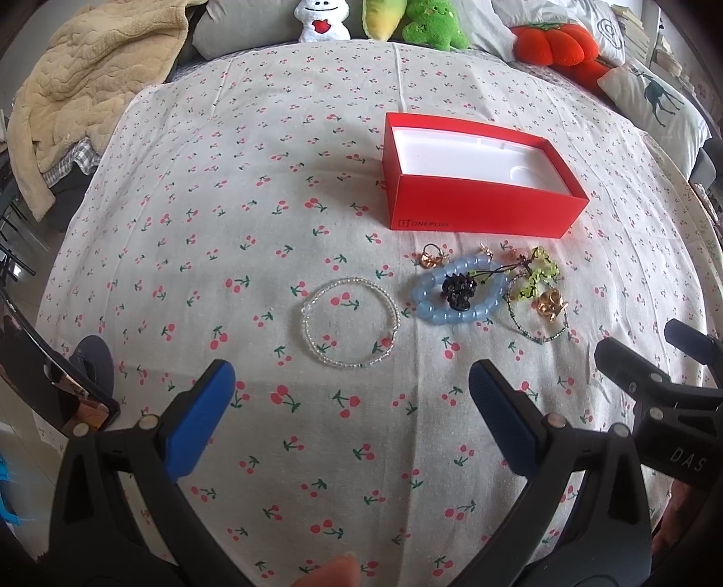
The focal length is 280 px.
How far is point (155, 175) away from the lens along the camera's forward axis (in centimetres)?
27.1

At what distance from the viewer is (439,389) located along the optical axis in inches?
5.95

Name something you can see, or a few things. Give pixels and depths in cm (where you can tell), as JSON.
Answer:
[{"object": "blue bead bracelet", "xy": [425, 309]}, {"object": "clear bead bracelet", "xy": [350, 323]}, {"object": "open red box", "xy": [483, 206], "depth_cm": 18.6}, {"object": "beige blanket", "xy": [91, 81]}]

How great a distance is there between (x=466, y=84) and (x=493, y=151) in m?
0.21

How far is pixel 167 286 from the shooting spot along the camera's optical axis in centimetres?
19.5

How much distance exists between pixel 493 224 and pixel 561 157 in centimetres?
11.6

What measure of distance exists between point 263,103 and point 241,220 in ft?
0.74

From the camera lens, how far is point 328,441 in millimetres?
139

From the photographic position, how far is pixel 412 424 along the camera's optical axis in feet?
0.46

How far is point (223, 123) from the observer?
30.8 centimetres

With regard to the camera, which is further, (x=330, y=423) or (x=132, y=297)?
(x=132, y=297)

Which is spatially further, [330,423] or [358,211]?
[358,211]

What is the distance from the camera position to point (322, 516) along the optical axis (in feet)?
0.38

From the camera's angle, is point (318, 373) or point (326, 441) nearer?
point (326, 441)

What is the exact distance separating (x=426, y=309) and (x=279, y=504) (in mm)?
157

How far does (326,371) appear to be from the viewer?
0.530ft

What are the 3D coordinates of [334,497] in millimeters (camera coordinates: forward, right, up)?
(122, -8, -119)

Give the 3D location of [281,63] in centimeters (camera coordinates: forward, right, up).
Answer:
(34.4, -11.2, 36.8)
